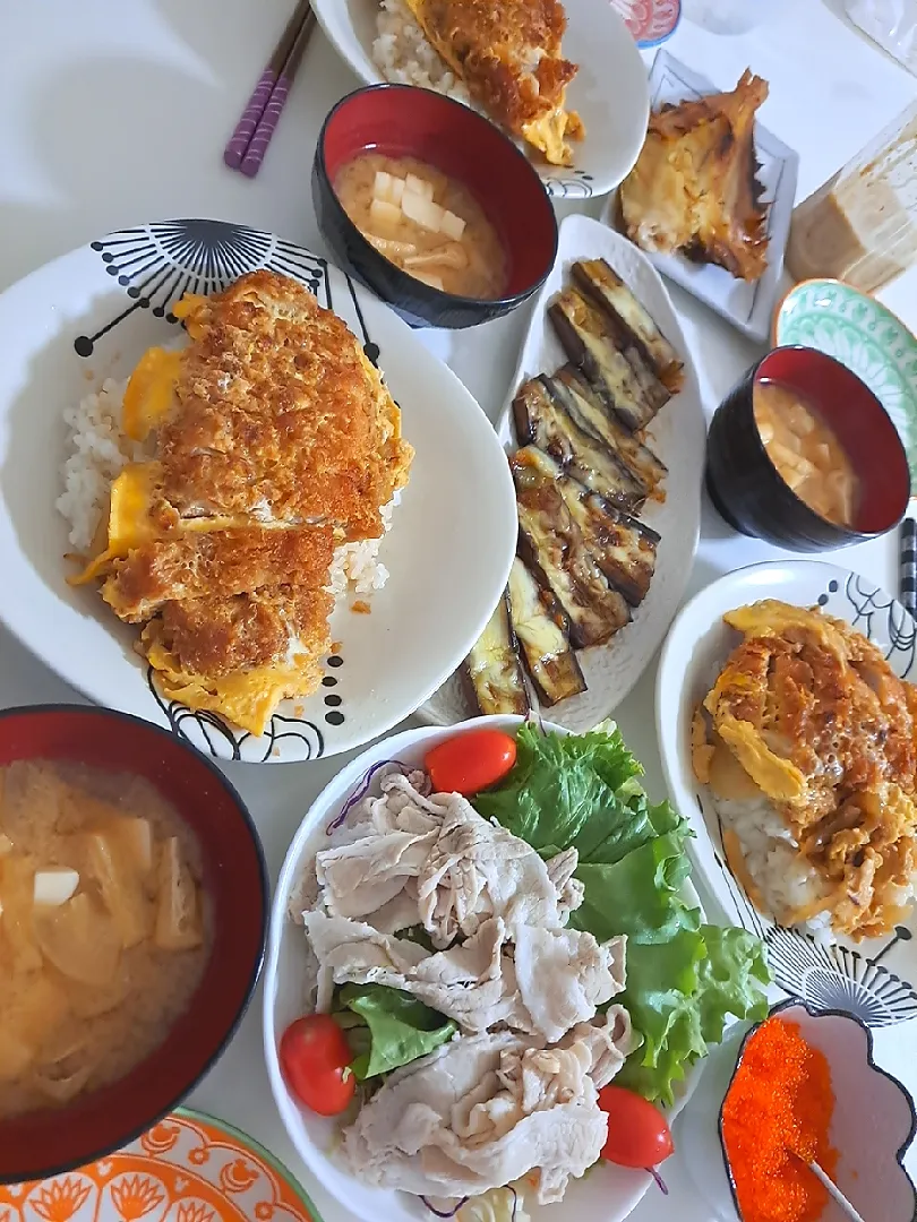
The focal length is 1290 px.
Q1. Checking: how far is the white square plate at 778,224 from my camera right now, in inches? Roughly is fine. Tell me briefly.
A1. Somewhere near 30 inches.

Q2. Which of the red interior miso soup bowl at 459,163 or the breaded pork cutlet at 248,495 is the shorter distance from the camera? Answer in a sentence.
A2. The breaded pork cutlet is nearer the lens.

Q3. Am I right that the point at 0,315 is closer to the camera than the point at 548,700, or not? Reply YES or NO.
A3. YES

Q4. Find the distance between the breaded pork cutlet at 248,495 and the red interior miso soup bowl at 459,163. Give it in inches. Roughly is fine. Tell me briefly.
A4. ~9 inches

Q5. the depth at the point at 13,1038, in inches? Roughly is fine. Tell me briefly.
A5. Depth: 16 inches.

